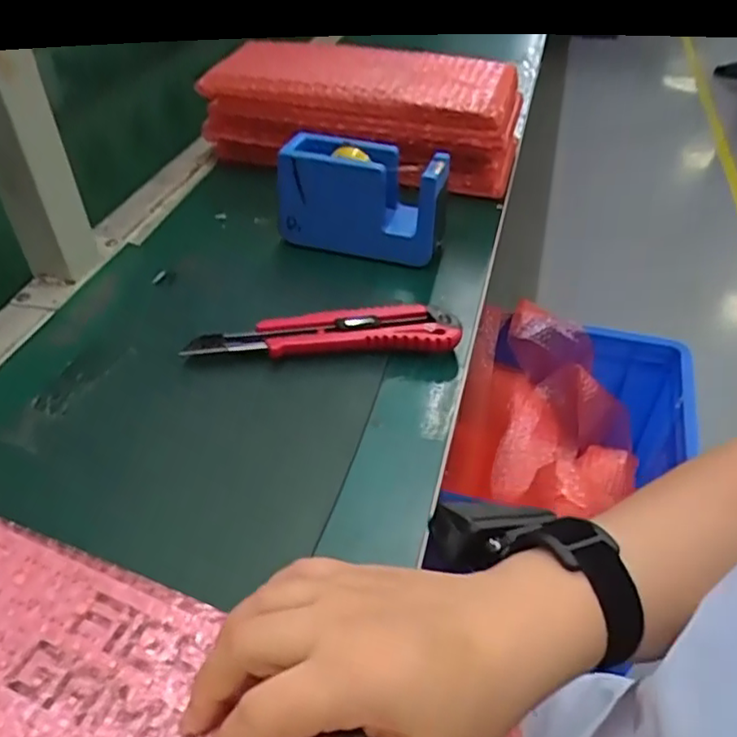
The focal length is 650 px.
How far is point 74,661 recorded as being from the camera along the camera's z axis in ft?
0.93

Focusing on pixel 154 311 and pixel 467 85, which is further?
pixel 467 85

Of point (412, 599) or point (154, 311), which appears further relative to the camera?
point (154, 311)

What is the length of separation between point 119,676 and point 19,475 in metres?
0.14

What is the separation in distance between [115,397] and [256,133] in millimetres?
346

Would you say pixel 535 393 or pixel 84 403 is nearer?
pixel 84 403

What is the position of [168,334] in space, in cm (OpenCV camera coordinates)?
(-14.0, -2.4, 45.6)

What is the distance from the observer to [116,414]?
15.56 inches

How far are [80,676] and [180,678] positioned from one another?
0.141ft

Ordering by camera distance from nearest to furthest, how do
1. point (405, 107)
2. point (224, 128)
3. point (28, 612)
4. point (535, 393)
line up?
point (28, 612) → point (405, 107) → point (224, 128) → point (535, 393)

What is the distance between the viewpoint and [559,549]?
283mm

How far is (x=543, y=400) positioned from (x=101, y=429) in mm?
829

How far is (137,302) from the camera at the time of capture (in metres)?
0.49

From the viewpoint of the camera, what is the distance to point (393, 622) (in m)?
0.25

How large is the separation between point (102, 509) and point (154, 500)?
28mm

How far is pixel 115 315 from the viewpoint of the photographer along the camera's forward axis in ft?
1.56

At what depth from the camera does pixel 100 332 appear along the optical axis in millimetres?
463

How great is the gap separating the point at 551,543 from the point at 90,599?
0.21 metres

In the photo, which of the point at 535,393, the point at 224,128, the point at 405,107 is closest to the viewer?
the point at 405,107

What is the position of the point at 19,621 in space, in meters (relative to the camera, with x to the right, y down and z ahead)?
(-0.159, 0.115, 0.296)

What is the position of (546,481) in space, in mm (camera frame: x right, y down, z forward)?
(220, 139, 803)

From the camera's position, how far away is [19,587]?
0.31m

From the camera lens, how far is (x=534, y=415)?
1.08 meters
